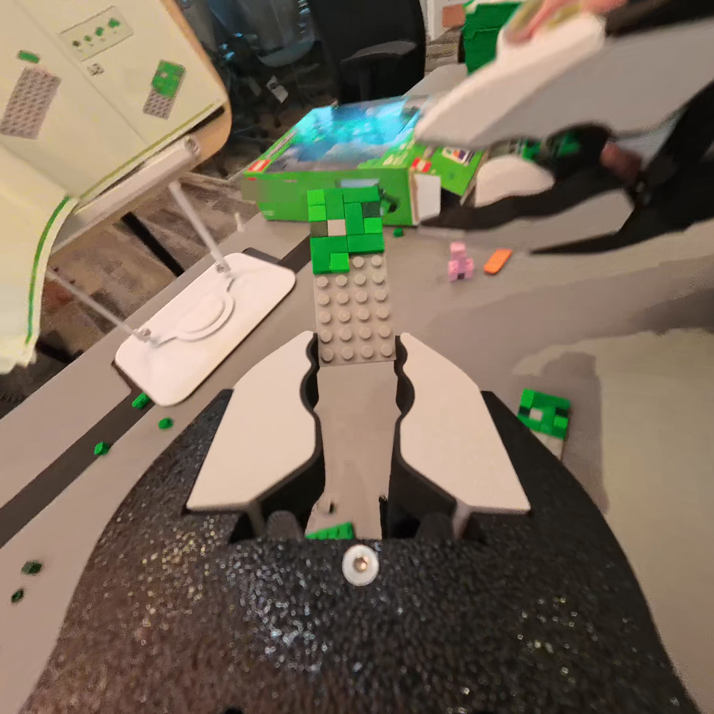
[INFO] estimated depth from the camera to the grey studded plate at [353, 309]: 129 millimeters
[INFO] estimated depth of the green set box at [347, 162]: 382 millimeters
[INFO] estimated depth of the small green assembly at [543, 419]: 227 millimeters
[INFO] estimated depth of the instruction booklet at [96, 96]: 239 millimeters
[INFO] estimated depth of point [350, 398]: 283 millimeters
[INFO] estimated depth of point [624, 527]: 186 millimeters
